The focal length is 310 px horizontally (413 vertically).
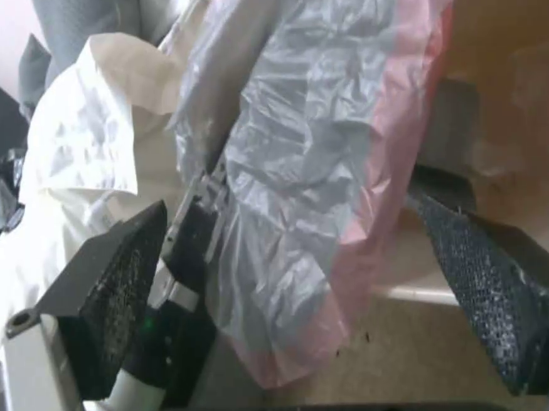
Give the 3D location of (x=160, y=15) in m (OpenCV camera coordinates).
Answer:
(-0.258, -0.321, 0.671)

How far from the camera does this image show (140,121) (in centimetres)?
31.7

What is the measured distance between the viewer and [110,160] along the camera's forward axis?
1.040ft

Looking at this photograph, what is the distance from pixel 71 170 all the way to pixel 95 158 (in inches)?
1.22

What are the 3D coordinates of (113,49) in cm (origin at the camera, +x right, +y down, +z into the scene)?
(-17.5, -12.7, 32.2)

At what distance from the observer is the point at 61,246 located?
0.34 metres

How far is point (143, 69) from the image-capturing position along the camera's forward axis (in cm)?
33.6

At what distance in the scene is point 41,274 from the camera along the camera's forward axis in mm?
351

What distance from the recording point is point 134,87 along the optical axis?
31.8cm

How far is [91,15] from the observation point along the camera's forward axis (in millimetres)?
544

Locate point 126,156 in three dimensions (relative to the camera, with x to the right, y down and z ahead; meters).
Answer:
(-0.154, -0.038, 0.310)

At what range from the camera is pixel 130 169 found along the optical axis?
1.023 ft

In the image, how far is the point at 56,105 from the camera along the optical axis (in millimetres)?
337
